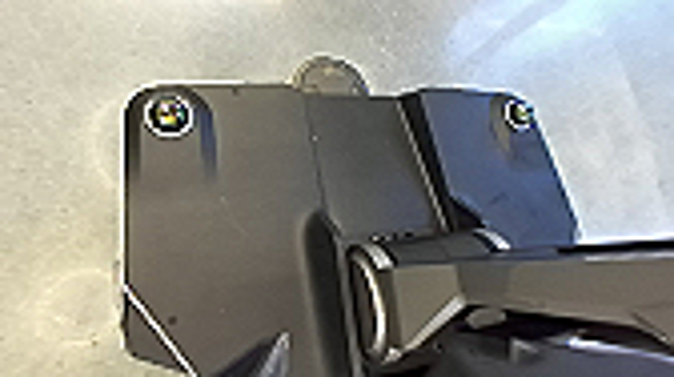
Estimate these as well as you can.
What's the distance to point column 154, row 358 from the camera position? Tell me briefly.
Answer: Roughly 0.388 m.
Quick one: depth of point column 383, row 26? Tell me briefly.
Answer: Its depth is about 0.949 m.
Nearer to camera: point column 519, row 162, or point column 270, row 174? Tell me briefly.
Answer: Point column 270, row 174 is closer to the camera.
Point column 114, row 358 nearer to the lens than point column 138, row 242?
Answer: no
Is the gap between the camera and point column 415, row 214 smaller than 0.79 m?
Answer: yes
